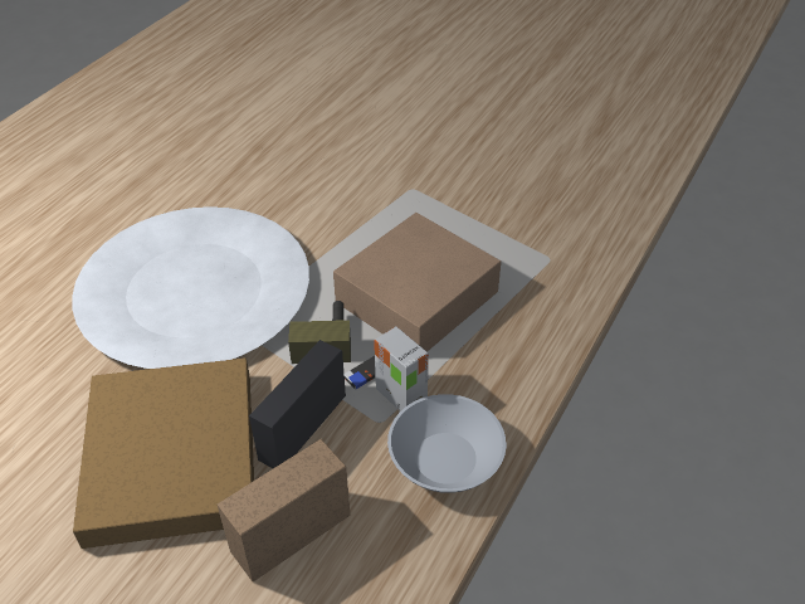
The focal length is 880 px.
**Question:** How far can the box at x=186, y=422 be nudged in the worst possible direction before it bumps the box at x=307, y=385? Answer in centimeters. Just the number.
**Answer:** 0.4

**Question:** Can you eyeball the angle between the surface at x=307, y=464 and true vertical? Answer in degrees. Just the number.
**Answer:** 90

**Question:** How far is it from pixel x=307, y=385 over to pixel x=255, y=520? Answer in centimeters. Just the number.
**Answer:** 14.6

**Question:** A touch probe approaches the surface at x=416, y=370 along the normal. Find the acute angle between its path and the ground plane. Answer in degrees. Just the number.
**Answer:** 1

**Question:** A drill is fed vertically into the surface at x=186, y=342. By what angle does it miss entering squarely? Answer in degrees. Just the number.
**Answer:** 15

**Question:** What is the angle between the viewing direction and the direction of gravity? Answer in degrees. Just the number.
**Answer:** 45

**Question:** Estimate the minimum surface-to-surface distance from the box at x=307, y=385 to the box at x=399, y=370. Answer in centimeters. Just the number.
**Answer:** 3.1

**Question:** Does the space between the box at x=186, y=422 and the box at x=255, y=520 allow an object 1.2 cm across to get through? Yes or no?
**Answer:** no

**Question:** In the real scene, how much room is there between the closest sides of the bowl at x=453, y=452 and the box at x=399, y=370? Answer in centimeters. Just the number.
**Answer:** 0.8

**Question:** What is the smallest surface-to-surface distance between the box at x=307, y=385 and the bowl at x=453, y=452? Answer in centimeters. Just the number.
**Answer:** 6.9

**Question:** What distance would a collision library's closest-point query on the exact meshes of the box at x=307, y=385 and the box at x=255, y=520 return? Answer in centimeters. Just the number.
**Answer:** 4.0

